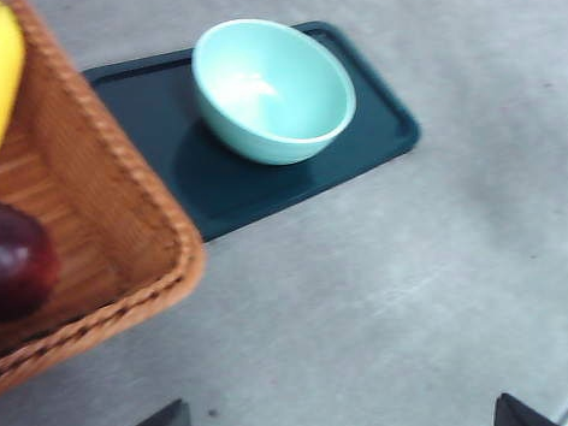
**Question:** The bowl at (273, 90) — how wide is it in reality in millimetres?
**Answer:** about 123 millimetres

